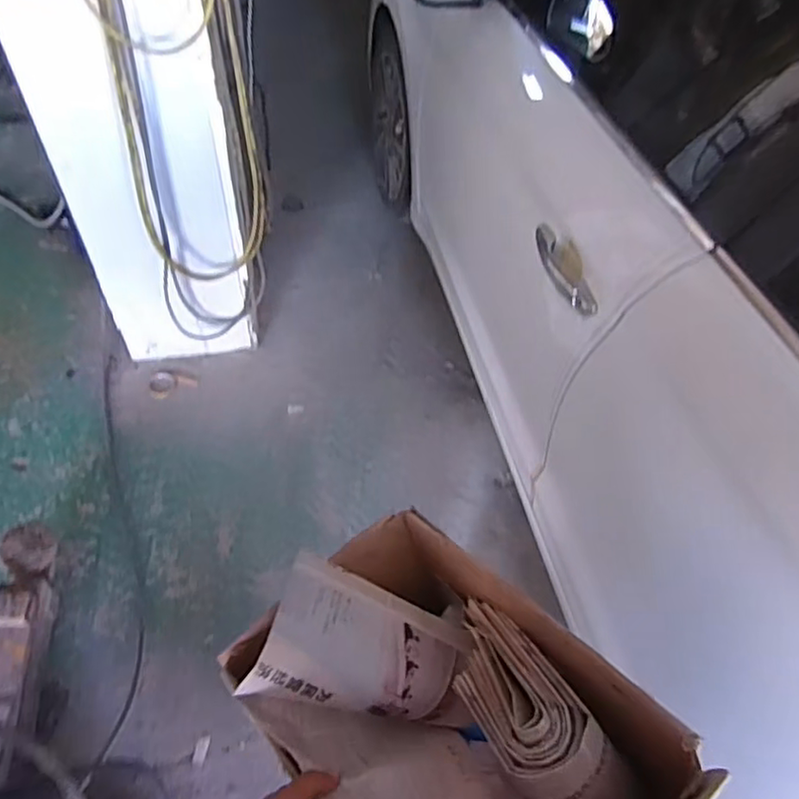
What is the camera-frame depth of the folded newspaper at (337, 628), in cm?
71.0
